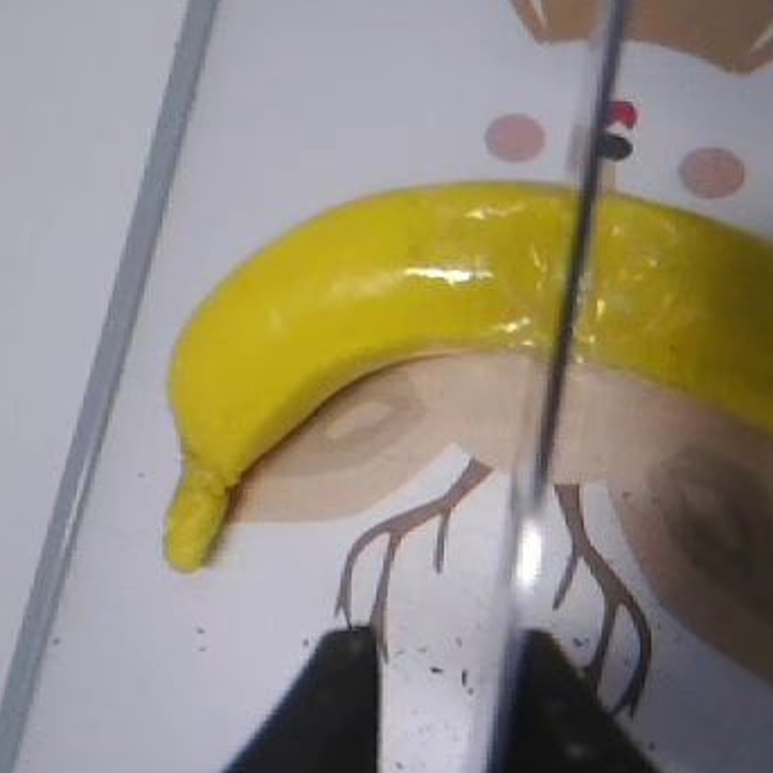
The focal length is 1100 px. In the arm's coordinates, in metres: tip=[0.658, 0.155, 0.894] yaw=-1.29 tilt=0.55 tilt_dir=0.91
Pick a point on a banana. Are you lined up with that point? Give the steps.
Banana: at (634, 352)
Where the gripper would land: (611, 625)
Offset right in the picture ≈ 0.008 m
Offset up in the picture ≈ 0.053 m
Picture right, in the arm's axes = (cos(yaw), sin(yaw)) = (cos(-1.29), sin(-1.29)) = (0.277, -0.961)
Picture up, in the arm's axes = (-sin(yaw), cos(yaw)) = (0.961, 0.277)
Move = offset right * picture right + offset up * picture up = 0.008 * (0.277, -0.961) + 0.053 * (0.961, 0.277) = (0.053, 0.007) m
Goal = tip + move = (0.658, 0.155) + (0.053, 0.007) = (0.711, 0.162) m
Length of the move = sqrt(0.053^2 + 0.007^2) = 0.053 m
Lined up (within 0.02 m)? 0.053 >= 0.02, so no
